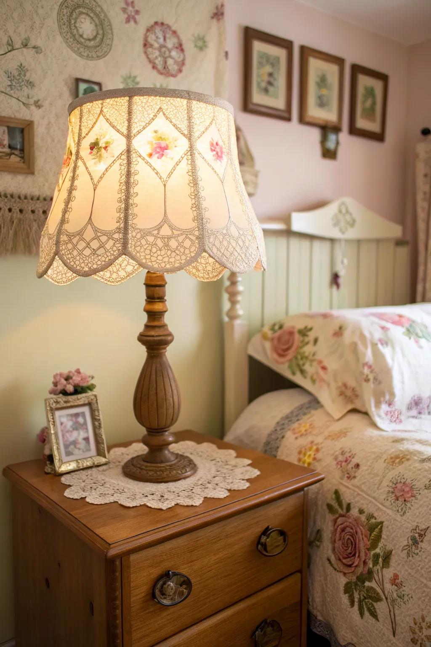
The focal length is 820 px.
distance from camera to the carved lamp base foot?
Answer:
4.4 feet.
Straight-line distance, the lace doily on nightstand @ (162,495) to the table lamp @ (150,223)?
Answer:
1.4 feet.
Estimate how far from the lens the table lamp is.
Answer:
3.8 feet.
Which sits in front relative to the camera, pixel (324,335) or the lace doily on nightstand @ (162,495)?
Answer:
The lace doily on nightstand @ (162,495).
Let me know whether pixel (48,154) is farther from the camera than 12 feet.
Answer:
No.
